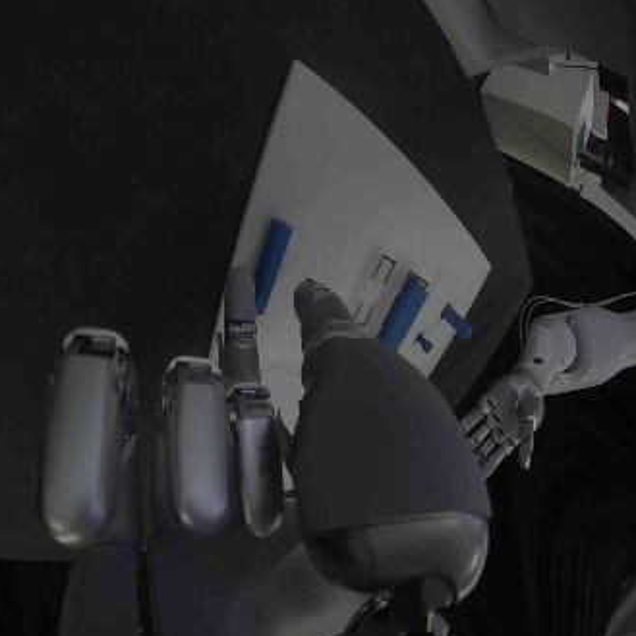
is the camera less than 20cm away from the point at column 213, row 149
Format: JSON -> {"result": true}
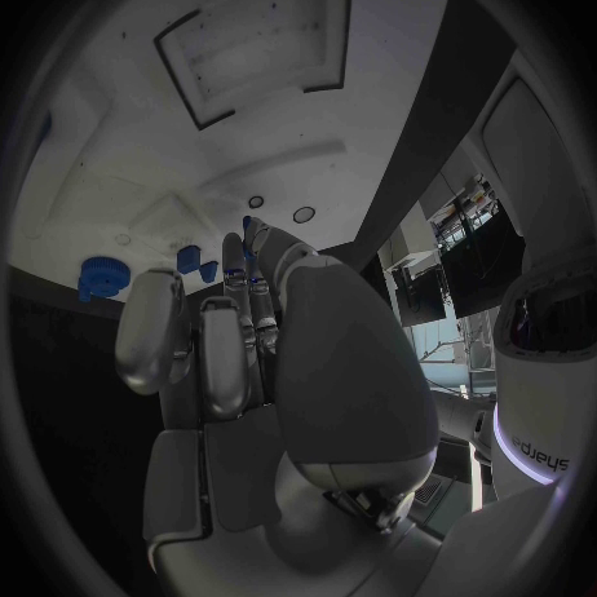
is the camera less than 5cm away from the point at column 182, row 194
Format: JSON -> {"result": false}
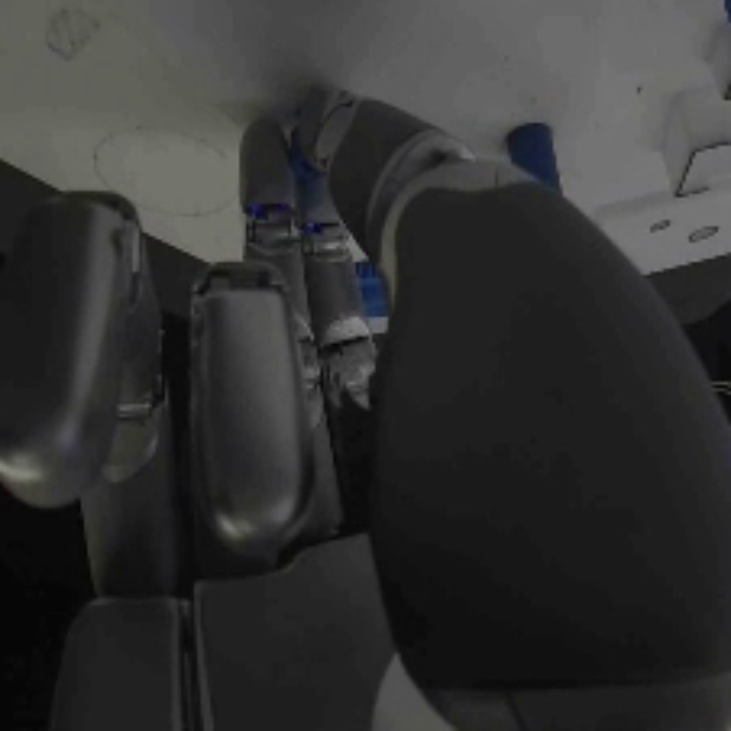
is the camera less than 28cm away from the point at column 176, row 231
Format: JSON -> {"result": true}
